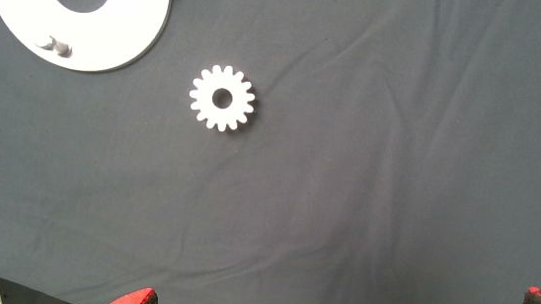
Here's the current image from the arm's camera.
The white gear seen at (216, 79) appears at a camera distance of 30.8 cm.
